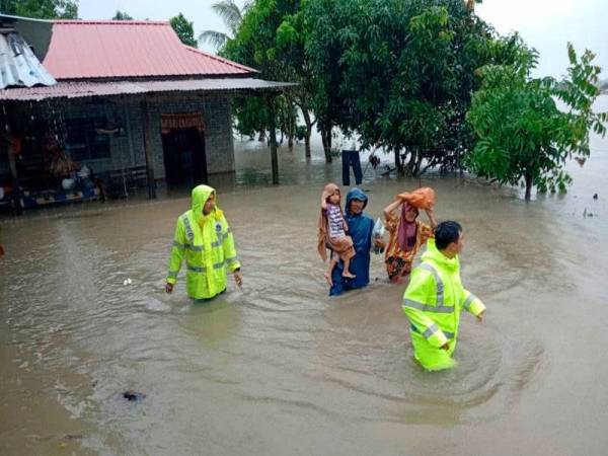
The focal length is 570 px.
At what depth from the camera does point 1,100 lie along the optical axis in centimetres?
1142

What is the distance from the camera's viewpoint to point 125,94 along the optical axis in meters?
12.2

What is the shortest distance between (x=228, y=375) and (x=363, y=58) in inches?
433

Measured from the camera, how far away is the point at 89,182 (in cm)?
1427

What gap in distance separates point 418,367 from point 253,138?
2914cm

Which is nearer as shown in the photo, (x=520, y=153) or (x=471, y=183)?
(x=520, y=153)

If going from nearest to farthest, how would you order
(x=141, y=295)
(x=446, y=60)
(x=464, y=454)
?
1. (x=464, y=454)
2. (x=141, y=295)
3. (x=446, y=60)

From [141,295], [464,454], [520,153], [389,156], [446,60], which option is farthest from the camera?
[389,156]

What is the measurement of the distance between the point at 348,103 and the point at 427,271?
1279 centimetres

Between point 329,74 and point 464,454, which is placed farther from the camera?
point 329,74

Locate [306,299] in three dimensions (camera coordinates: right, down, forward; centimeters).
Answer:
(3, 83, 666)

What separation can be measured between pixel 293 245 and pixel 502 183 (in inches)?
262

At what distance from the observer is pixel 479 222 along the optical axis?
10484 millimetres

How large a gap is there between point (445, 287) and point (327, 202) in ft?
7.46

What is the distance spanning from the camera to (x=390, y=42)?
47.5 feet

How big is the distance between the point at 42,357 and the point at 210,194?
7.27 feet

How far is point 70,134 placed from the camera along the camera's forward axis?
14938 mm

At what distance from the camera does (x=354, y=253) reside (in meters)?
6.30

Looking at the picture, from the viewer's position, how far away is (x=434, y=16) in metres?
13.2

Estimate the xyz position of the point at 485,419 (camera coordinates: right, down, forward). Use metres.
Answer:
(1.29, 1.36, 4.06)

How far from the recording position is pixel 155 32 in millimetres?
17203

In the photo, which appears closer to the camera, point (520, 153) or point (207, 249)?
point (207, 249)

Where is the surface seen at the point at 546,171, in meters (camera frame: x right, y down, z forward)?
(5.17, -1.20, 12.18)
